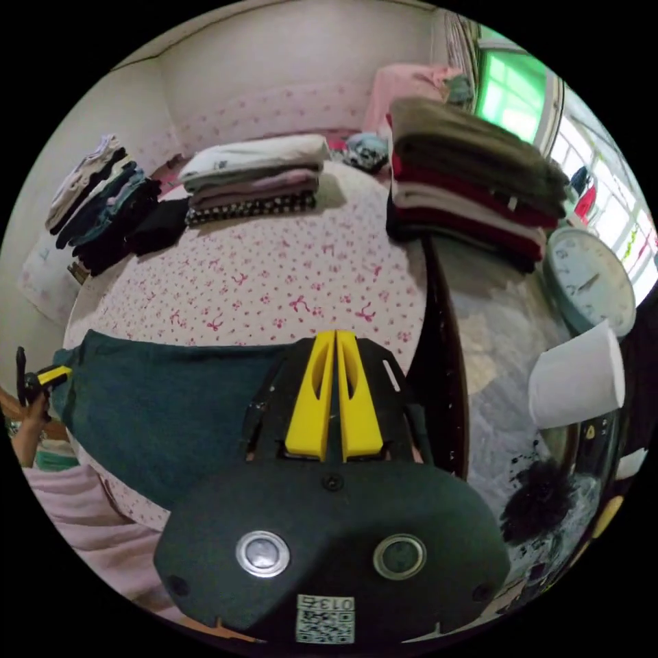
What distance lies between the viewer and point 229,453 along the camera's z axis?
25.1 cm

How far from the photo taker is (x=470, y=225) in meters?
0.329

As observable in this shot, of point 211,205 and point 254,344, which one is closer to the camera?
point 254,344

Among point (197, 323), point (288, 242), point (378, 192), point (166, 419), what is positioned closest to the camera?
point (166, 419)

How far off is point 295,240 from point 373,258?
20.6 cm

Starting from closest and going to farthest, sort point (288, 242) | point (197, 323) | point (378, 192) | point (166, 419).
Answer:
point (166, 419) < point (197, 323) < point (288, 242) < point (378, 192)

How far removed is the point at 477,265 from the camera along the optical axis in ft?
1.198

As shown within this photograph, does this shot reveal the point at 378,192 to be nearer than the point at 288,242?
No

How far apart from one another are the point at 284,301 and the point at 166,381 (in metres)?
0.297

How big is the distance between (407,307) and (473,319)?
138 mm

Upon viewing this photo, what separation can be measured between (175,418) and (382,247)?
1.932 feet

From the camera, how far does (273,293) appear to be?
38.9 cm

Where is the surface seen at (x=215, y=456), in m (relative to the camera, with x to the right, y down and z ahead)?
(-0.191, 0.204, 0.247)

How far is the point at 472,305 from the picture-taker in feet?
1.059

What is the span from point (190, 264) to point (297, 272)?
0.335 meters

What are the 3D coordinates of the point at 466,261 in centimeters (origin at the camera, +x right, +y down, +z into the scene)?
(32.7, -17.2, 37.1)

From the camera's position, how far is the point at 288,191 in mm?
474

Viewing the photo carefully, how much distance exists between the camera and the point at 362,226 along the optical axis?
0.479 m

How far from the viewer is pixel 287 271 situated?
414 mm

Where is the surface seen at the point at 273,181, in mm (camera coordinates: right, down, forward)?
(-162, -439, 437)

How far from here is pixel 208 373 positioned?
0.300 m

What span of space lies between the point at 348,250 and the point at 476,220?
31.5cm

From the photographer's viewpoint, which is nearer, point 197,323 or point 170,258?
point 197,323
